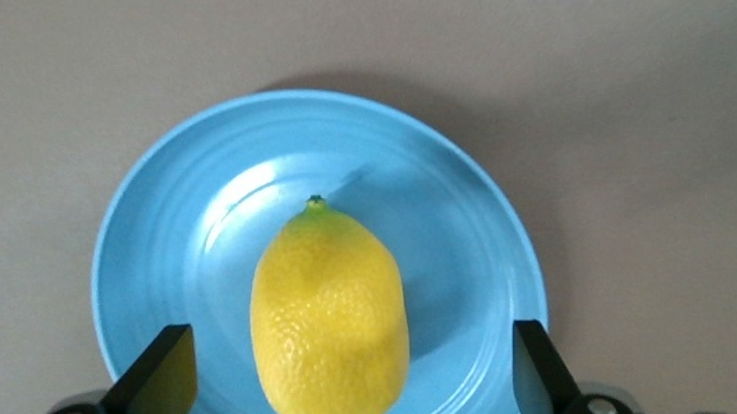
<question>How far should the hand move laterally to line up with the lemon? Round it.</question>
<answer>left: 1 cm</answer>
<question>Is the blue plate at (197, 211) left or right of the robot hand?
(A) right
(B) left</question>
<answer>B</answer>
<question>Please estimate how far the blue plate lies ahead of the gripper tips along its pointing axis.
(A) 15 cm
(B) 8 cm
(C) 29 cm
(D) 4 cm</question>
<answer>B</answer>
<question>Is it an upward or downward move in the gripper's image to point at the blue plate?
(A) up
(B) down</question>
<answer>A</answer>
